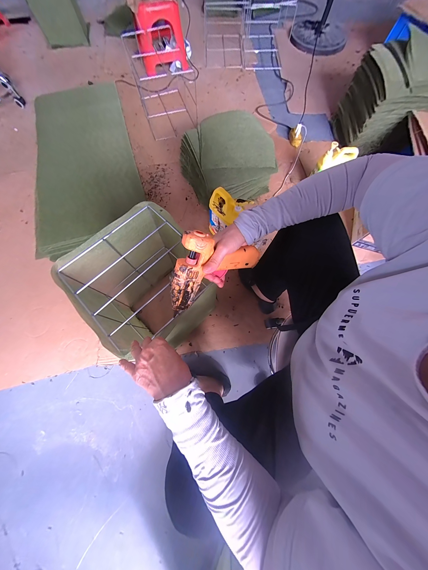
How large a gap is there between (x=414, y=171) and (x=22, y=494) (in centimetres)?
128.3

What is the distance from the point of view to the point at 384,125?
934 millimetres

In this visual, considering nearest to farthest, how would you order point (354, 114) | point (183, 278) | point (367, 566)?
point (367, 566), point (183, 278), point (354, 114)

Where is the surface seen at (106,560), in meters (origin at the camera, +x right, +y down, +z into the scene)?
(-0.338, 0.867, 0.595)

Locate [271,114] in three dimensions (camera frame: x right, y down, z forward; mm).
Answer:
(361, -1077, 1190)

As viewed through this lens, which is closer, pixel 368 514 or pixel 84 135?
pixel 368 514

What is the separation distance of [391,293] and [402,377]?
0.10 meters

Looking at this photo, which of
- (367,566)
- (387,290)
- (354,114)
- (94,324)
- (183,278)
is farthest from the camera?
(354,114)

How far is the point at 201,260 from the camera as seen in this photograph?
12.93 inches

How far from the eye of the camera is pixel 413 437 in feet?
0.54

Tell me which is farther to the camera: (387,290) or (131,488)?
(131,488)

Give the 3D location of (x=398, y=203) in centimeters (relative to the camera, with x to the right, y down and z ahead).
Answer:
(24.1, -10.7, 24.6)

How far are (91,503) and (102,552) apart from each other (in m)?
0.14

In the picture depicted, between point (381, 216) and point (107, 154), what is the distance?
4.218ft

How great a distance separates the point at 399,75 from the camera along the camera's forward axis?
2.669 ft

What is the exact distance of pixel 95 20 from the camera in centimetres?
145.9

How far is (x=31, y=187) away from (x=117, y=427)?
4.013 feet

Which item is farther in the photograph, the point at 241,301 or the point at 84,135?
the point at 84,135

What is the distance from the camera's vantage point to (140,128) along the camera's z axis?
1.15 m

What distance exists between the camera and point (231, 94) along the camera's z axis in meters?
1.21

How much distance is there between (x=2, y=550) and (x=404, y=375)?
1207 millimetres

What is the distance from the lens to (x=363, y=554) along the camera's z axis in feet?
0.49

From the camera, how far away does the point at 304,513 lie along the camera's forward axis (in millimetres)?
202
